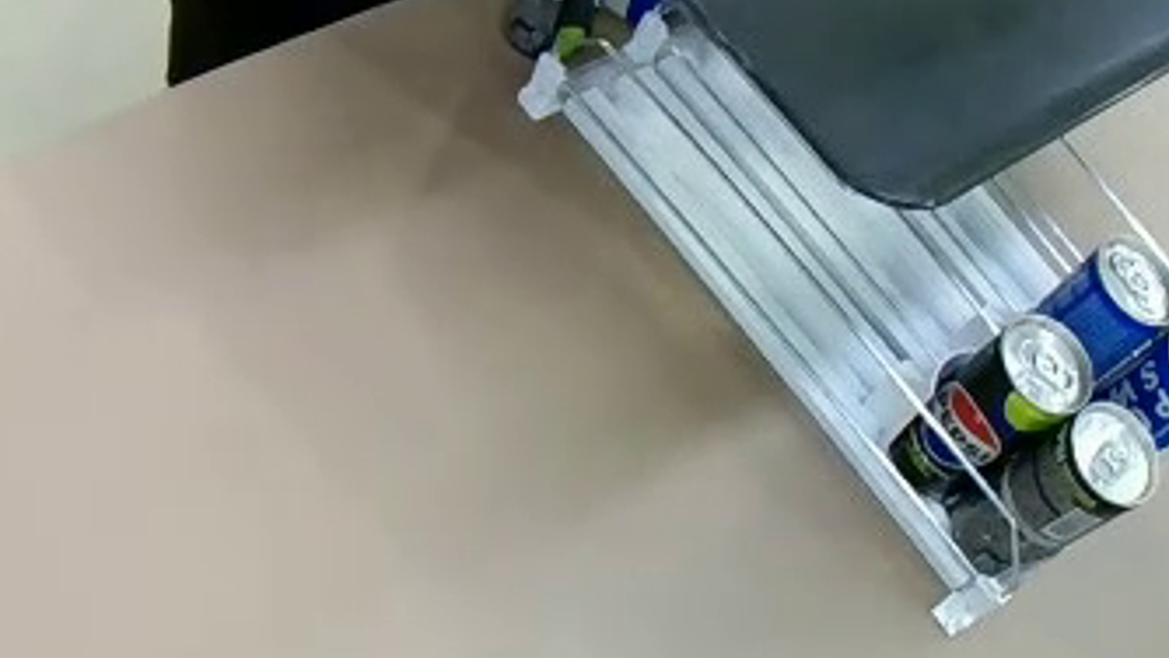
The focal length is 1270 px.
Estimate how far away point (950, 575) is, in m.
0.66
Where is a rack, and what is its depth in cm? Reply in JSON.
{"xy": [855, 295], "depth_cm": 70.3}
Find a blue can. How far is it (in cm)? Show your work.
Pixel: (1114, 302)
Endpoints: (1082, 267), (1145, 342)
Span in the image = √((1145 - 1082)² + (342 - 267)²) = 98 px
Real span ≈ 4.8 cm
Depth = focal length · real span / span in the image = 1270 · 4.8 / 98 = 62.2 cm
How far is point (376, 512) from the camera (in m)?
0.57
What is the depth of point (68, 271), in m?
0.57
